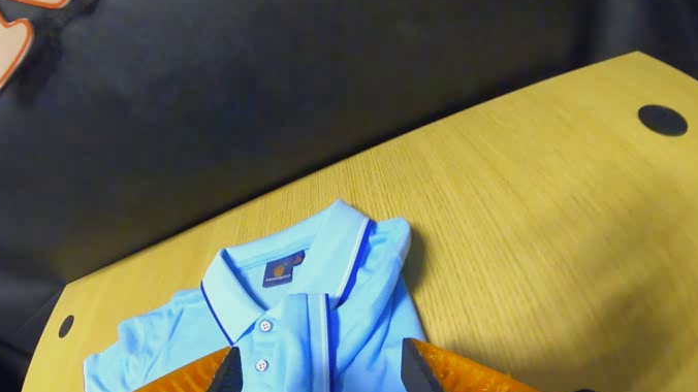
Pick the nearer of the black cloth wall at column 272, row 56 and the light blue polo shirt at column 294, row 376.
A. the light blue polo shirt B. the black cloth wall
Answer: A.
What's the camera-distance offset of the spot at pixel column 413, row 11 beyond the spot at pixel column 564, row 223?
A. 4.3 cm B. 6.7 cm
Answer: B.
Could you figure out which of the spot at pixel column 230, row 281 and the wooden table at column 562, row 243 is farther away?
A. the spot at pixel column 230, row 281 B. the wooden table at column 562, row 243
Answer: A.
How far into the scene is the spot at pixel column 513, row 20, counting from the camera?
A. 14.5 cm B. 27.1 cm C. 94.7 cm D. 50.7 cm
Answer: B.
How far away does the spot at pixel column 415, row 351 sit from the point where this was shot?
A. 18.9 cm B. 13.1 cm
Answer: B.
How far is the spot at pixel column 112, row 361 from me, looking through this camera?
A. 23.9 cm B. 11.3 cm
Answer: A.
